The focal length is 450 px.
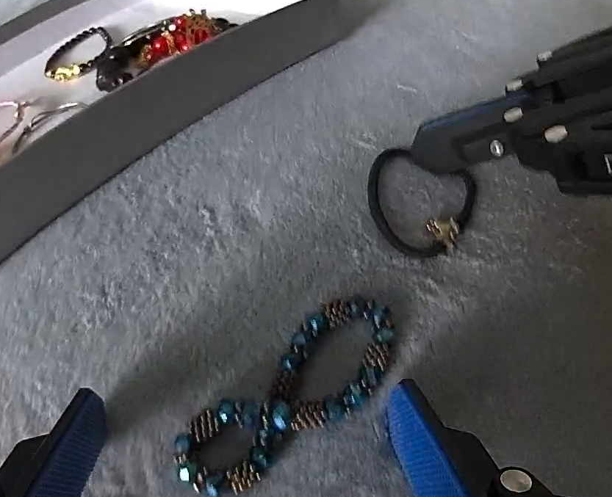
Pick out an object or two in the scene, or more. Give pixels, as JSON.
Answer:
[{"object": "beaded bracelet", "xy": [285, 401]}]

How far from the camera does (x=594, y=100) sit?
11.1cm

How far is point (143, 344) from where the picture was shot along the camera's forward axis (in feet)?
0.410

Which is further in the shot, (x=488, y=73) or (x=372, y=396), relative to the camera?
(x=488, y=73)

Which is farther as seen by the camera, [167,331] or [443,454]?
[167,331]

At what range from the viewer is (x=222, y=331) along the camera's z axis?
12.9 centimetres

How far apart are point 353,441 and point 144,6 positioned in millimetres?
340

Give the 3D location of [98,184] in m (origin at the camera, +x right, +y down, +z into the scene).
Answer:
(-0.083, -0.027, 0.169)

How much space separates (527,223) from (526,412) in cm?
7.5

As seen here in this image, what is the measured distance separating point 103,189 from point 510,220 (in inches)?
6.26

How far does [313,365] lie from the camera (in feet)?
0.400

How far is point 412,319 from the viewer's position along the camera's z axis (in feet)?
0.429

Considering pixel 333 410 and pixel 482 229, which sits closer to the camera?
pixel 333 410

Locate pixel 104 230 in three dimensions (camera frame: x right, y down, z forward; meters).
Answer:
(-0.074, -0.007, 0.155)

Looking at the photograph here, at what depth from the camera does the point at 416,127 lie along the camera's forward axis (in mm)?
196

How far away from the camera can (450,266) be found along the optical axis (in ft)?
0.472

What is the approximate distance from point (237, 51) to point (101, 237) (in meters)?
0.105

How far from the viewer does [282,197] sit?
0.164m
